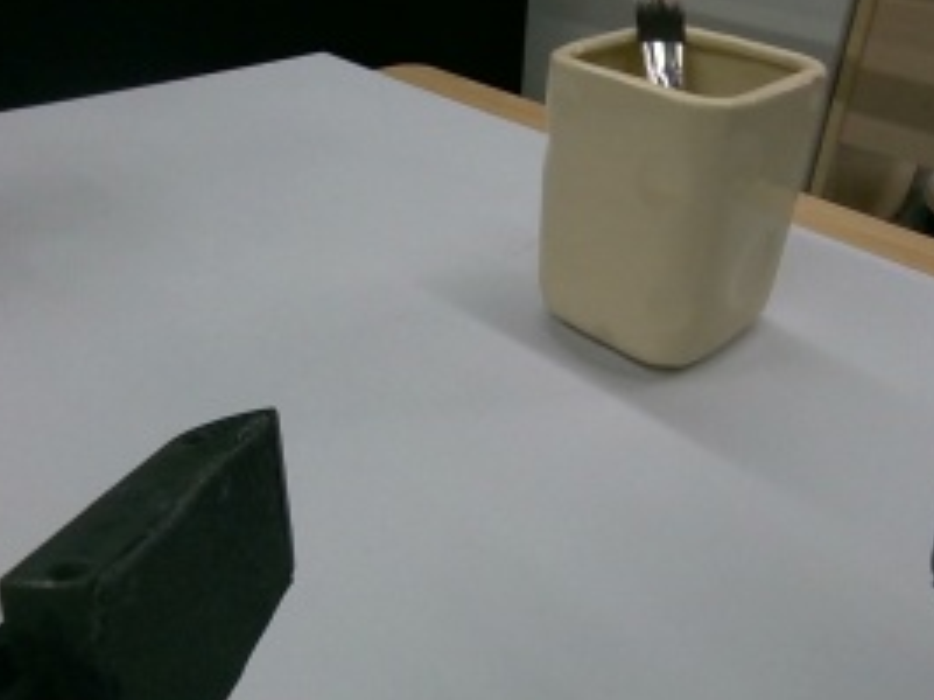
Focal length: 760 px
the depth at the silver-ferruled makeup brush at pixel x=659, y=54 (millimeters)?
Maybe 294 mm.
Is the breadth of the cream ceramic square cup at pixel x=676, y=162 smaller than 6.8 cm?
no
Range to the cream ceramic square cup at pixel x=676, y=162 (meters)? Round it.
Maybe 0.24 m.
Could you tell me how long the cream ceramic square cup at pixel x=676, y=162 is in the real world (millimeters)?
around 134 mm
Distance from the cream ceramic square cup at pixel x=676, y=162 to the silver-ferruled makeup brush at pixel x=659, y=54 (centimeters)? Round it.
Somewhere around 8 cm.
